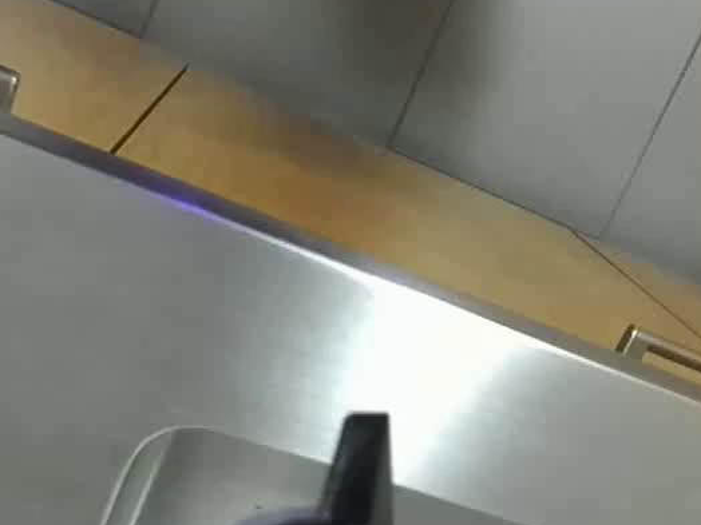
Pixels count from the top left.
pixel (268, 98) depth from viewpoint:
120.6 cm.
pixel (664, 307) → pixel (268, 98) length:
56.7 cm.
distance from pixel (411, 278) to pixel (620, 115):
95.8 cm.
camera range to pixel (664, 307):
84.9 cm.
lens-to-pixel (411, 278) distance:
37.3 cm.
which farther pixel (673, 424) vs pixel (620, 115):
Pixel (620, 115).
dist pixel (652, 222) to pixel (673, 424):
95.9 cm.
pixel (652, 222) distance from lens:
129.3 cm.
